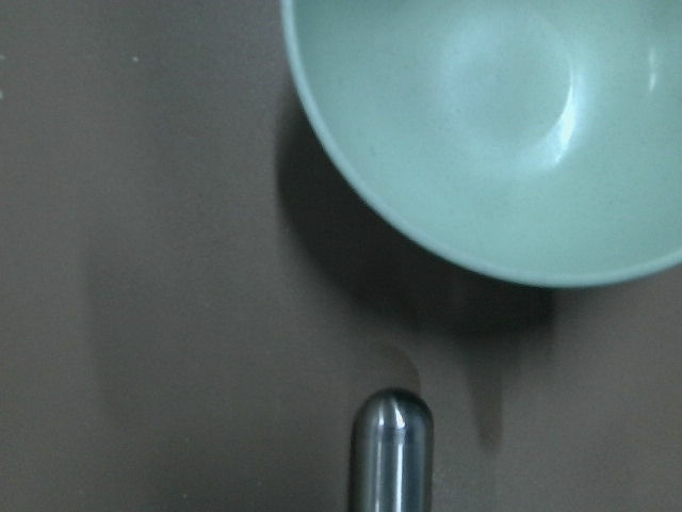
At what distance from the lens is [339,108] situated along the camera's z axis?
0.448 feet

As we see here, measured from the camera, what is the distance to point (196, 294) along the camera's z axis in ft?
0.549

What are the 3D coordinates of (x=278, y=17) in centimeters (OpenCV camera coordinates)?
(-2.2, -8.0, 16.7)

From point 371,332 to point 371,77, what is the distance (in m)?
0.084

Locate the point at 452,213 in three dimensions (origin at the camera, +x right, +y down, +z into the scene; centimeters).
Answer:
(3.2, -1.2, 14.4)

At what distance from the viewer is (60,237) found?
165 mm

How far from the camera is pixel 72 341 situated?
166 mm

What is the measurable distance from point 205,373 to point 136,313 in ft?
0.101

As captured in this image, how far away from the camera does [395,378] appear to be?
0.558 feet

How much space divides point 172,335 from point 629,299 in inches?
6.26

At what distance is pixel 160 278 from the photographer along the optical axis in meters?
0.167

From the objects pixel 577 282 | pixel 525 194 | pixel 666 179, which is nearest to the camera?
pixel 577 282

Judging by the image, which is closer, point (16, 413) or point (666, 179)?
point (666, 179)

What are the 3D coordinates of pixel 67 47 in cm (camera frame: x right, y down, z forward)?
(-9.2, -6.9, 16.5)

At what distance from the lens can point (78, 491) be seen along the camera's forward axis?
167mm

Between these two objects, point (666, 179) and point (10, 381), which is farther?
point (10, 381)

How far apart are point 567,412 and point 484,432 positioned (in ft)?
0.099

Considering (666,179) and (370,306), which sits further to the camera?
(370,306)

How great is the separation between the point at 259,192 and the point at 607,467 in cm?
15.6

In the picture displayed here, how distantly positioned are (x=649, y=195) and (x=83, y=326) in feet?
0.590

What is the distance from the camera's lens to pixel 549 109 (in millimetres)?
164

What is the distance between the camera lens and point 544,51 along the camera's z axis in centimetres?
16.4

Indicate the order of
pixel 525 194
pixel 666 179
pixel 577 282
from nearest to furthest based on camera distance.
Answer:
pixel 577 282 → pixel 666 179 → pixel 525 194
